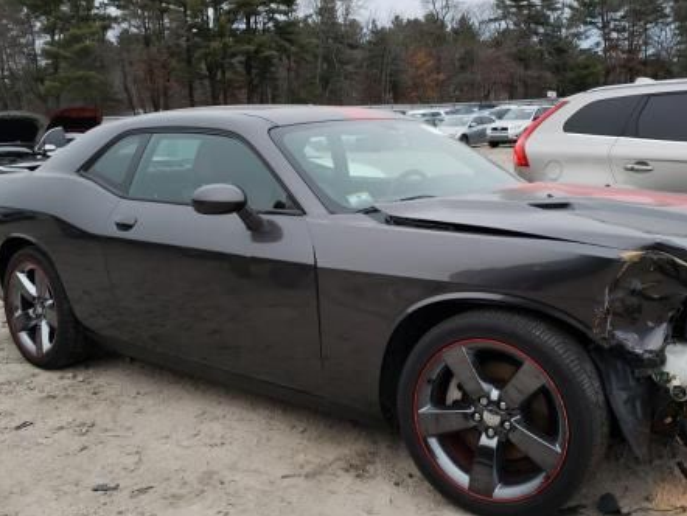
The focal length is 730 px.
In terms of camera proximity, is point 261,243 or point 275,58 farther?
point 275,58

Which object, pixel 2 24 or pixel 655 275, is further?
pixel 2 24

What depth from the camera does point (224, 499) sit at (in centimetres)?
298

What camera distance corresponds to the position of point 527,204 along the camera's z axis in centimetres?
301

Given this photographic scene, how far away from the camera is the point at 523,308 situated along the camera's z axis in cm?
250

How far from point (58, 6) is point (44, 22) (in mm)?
1343

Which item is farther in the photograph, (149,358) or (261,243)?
(149,358)

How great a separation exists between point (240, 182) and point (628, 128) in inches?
146

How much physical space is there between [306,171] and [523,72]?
227ft

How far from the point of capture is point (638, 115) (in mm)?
5805

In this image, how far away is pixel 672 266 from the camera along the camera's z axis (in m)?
2.32

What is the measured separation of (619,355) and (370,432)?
4.69 ft

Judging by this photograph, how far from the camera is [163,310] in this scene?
371cm

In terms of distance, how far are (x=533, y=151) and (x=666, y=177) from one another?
1199 mm

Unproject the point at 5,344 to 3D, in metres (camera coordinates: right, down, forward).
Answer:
(-2.36, 0.61, 5.30)

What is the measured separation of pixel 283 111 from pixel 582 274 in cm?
199

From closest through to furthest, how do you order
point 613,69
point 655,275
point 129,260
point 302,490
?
1. point 655,275
2. point 302,490
3. point 129,260
4. point 613,69

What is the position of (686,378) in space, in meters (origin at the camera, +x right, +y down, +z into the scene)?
(1.12, 0.39, 2.32)

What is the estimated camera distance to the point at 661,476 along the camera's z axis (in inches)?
114

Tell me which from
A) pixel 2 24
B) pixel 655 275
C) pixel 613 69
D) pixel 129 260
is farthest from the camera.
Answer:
pixel 613 69

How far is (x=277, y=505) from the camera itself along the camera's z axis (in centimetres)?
290

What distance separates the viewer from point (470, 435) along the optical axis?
2.81m

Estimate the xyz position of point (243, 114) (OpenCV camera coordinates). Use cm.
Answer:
(-49, -71, 368)
